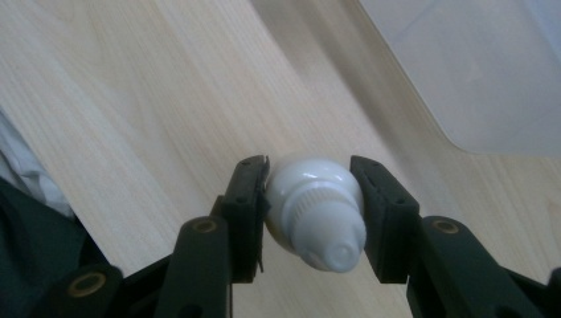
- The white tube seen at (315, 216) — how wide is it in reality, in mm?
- I'd estimate 28 millimetres.
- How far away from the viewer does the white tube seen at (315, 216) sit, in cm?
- Close to 7.1 centimetres.
